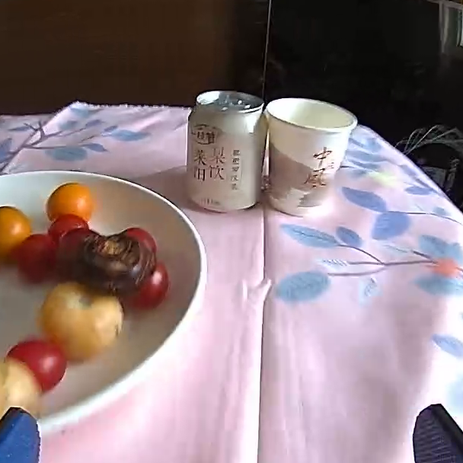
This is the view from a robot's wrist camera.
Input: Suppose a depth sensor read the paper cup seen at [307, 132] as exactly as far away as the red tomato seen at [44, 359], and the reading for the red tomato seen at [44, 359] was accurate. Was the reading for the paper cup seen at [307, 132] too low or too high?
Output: too low
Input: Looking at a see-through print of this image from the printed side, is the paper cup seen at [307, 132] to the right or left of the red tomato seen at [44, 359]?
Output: right
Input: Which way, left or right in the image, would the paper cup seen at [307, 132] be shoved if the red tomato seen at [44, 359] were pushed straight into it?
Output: right
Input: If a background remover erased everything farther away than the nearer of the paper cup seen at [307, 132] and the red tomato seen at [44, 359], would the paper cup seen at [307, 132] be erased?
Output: yes
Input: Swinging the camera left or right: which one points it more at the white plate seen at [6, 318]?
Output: left
